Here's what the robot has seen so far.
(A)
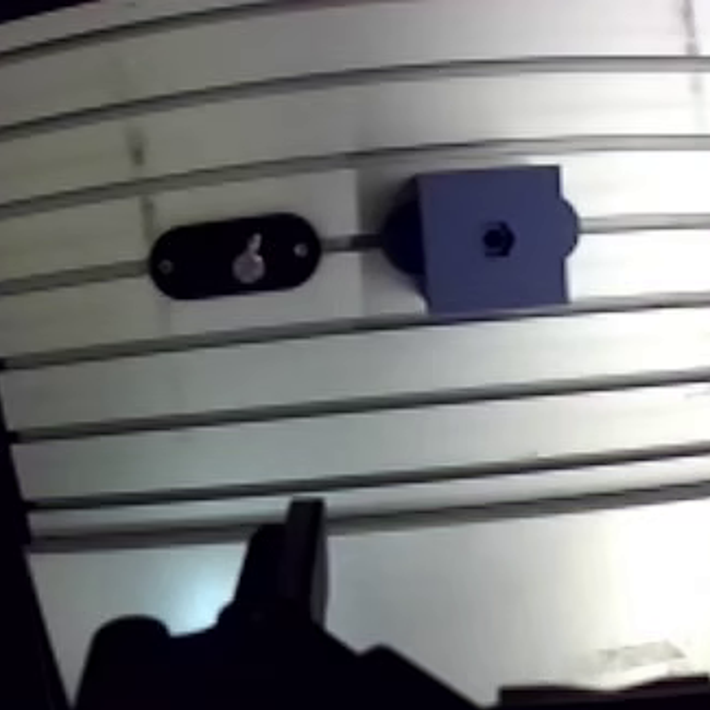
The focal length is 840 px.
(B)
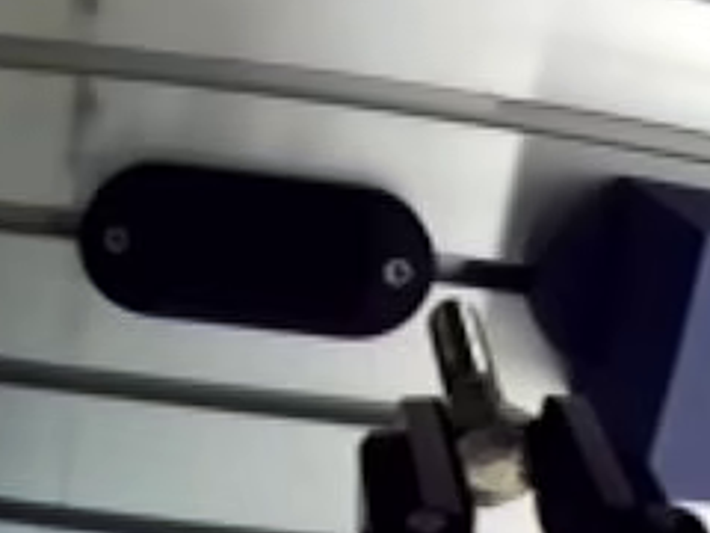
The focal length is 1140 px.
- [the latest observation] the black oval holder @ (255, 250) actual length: 10.6 cm
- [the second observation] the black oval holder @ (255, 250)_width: 4.5 cm
